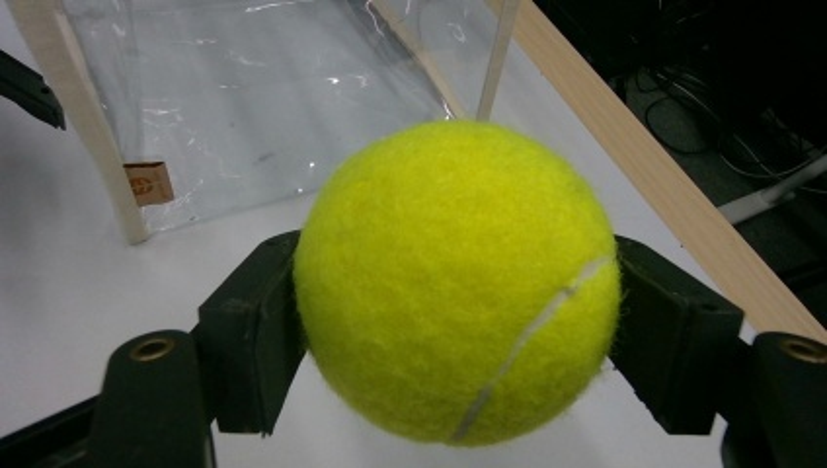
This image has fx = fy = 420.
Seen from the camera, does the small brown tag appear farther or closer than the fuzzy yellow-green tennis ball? farther
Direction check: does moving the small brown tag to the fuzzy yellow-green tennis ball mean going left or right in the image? right
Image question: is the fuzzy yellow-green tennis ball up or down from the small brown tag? down
